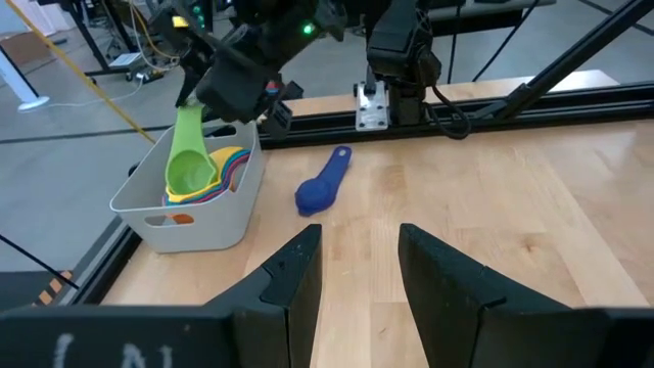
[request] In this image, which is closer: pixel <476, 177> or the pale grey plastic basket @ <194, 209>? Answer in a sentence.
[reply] That would be the pale grey plastic basket @ <194, 209>.
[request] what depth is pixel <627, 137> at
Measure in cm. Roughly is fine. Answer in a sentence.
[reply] That's 44cm.
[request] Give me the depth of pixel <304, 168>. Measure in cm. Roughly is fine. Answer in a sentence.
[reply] It's about 50cm away.
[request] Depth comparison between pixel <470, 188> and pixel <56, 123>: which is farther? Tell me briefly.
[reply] Pixel <56, 123>.
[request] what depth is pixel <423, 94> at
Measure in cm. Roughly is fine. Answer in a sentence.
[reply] It's roughly 48cm from the lens.
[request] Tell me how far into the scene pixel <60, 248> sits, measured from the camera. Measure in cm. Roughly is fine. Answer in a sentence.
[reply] That's 178cm.
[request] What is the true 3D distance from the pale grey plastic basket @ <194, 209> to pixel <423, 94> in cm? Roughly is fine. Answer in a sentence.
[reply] I'd say 35cm.
